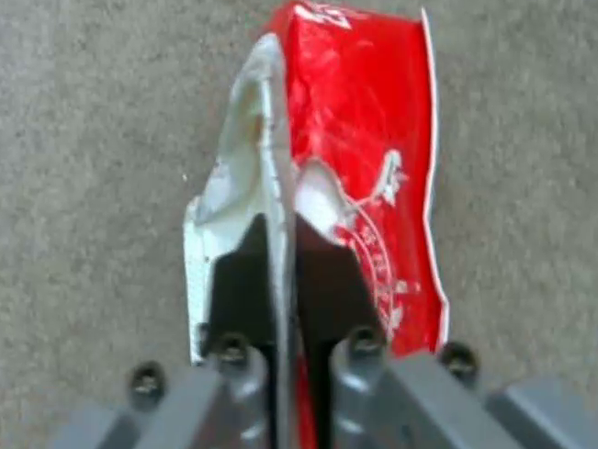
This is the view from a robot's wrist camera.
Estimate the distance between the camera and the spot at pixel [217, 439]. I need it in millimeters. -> 78 millimeters
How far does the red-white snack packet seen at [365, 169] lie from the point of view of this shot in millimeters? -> 141 millimeters
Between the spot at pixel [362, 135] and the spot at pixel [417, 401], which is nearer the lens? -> The spot at pixel [417, 401]
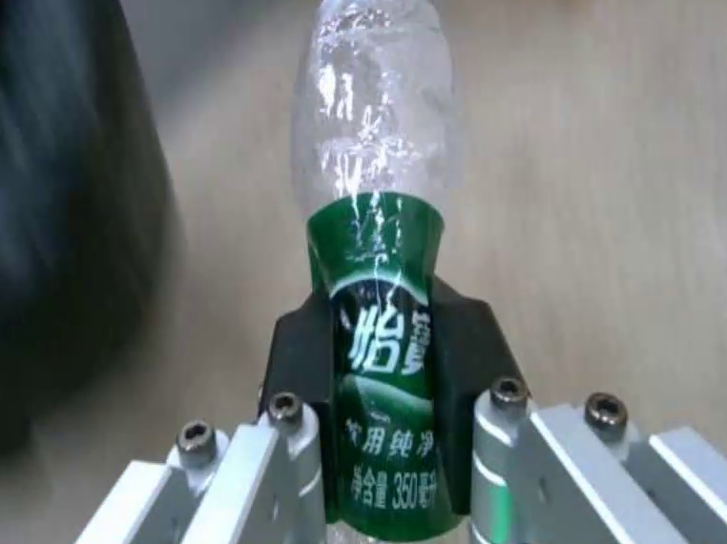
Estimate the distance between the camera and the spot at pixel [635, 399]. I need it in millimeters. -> 435 millimeters
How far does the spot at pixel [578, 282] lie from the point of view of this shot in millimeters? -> 521 millimeters
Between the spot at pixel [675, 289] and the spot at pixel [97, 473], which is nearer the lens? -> The spot at pixel [97, 473]
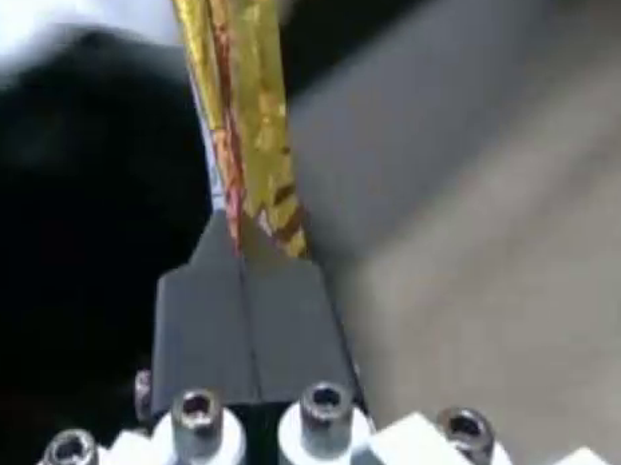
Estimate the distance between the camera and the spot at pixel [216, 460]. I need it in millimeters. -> 89 millimeters
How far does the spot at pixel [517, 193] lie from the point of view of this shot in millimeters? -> 940 millimeters
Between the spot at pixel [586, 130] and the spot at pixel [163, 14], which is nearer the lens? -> The spot at pixel [163, 14]
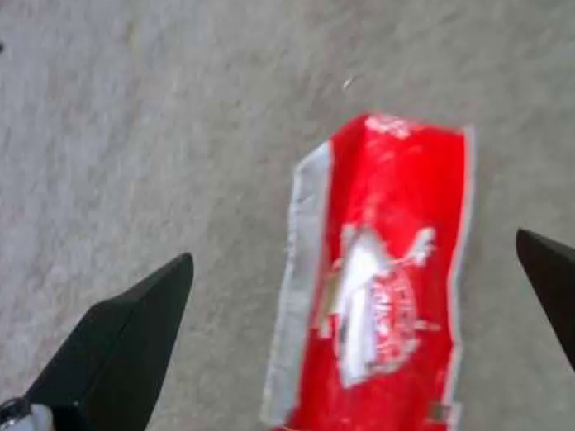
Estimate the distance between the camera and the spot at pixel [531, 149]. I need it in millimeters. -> 203 millimeters
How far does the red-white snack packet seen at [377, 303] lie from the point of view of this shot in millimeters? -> 174 millimeters
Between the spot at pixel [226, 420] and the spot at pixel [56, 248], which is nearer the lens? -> The spot at pixel [226, 420]
